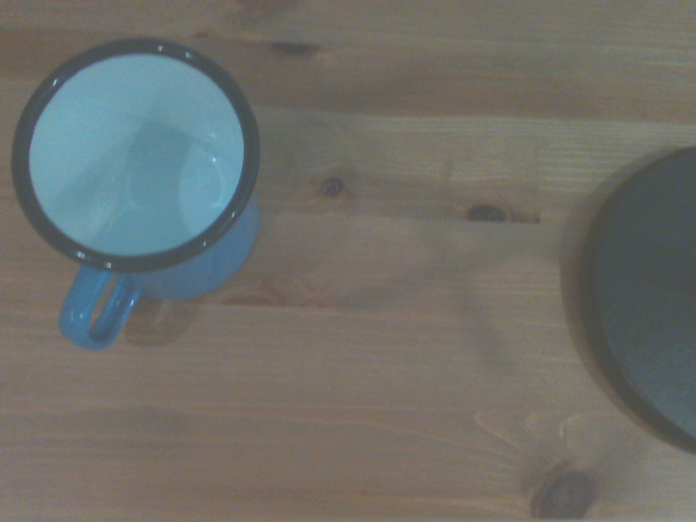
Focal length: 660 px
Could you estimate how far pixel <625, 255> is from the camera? 0.319 metres
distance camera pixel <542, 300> 0.325 metres
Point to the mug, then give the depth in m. <141, 173>, 0.326 metres
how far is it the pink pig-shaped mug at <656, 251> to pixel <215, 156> The camera can't see the pink pig-shaped mug from here.
